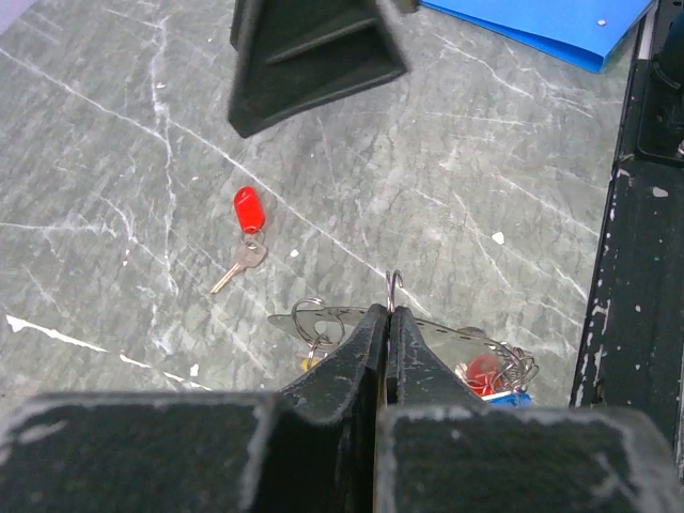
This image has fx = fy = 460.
Query: What is the projected distance from the fingertips to the red-headed key at (250,214) along the approach direction? Use a full sentence.
Result: The forward distance from the fingertips along the approach axis to the red-headed key at (250,214) is 188 mm.
Query: Relative to my gripper, is the red-headed key at (250,214) on the left or the right? Use a full sentence.
Result: To line up with the red-headed key at (250,214), the gripper must shift left.
